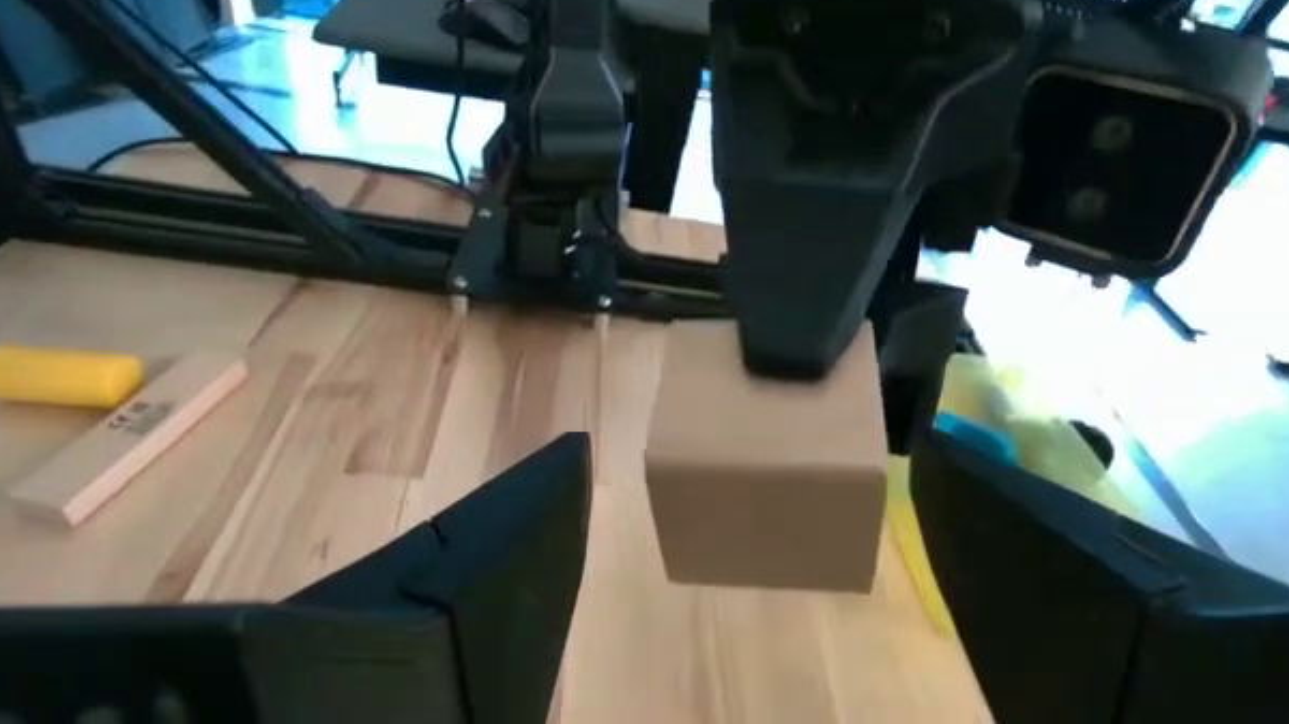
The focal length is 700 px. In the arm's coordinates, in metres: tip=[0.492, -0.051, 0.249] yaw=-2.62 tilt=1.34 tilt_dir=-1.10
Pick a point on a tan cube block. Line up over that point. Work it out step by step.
Tan cube block: pixel (763, 458)
Spot straight below the gripper: (761, 456)
Gap right in the picture ≈ -0.004 m
Gap up in the picture ≈ -0.015 m
Picture right, in the arm's axes = (cos(yaw), sin(yaw)) = (cos(-2.62), sin(-2.62)) = (-0.867, -0.498)
Picture up, in the arm's axes = (-sin(yaw), cos(yaw)) = (0.498, -0.867)
Move = gap right × picture right + gap up × picture up = -0.004 × (-0.867, -0.498) + (-0.015) × (0.498, -0.867) = (-0.004, 0.015) m
New position = tip + move = (0.492, -0.051) + (-0.004, 0.015) = (0.488, -0.036) m
Distance to move = √((-0.004)² + 0.015²) = 0.016 m
Lined up before moving (within 0.02 m)? 0.016 < 0.02, so yes
